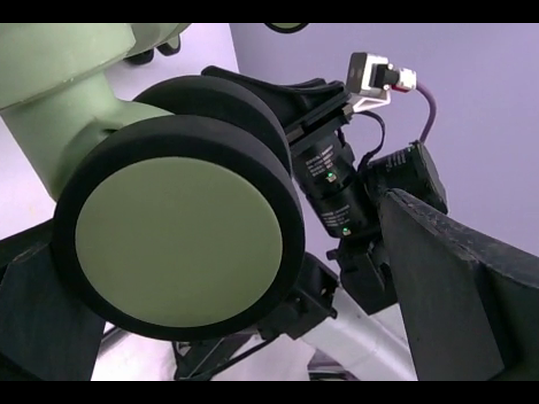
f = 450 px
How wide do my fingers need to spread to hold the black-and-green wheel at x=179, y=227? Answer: About 5.5 cm
